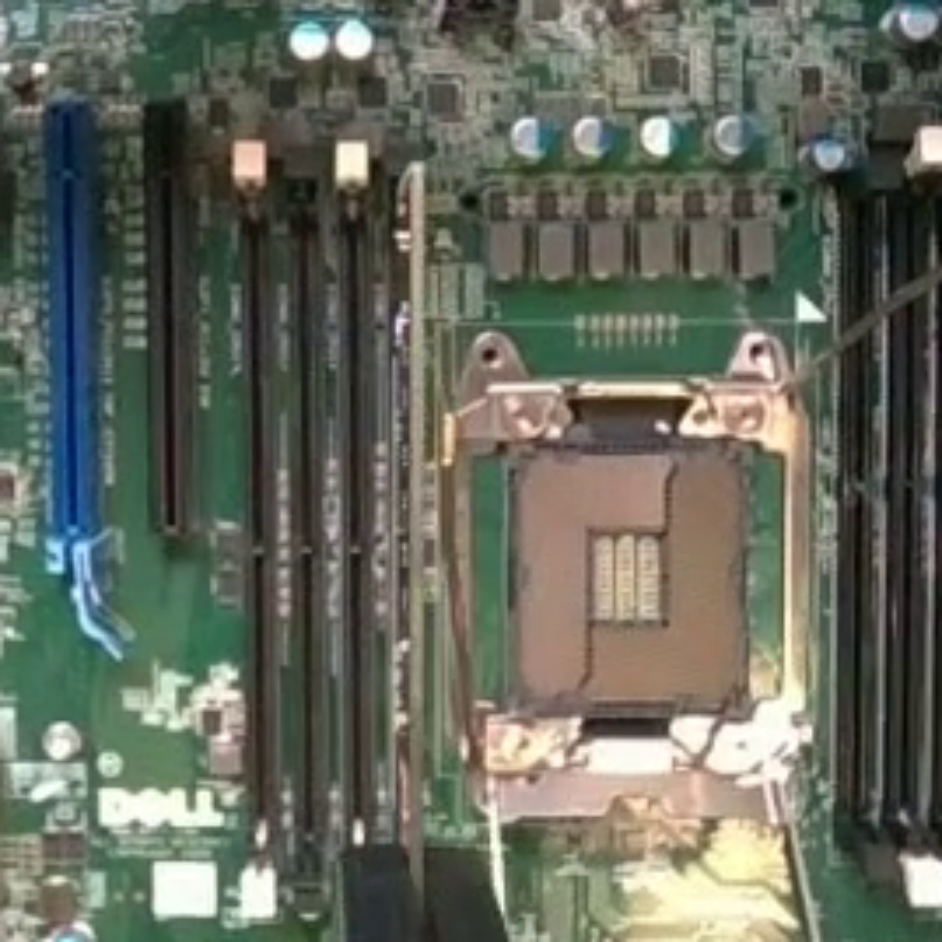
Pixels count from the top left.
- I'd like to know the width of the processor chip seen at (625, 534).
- 4.9 cm
